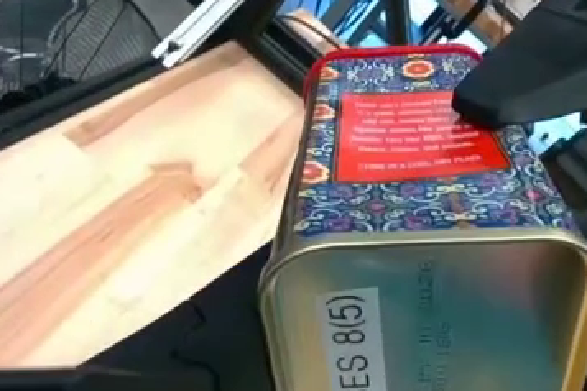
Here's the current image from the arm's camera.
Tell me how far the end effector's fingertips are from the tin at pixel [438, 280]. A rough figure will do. 4 cm
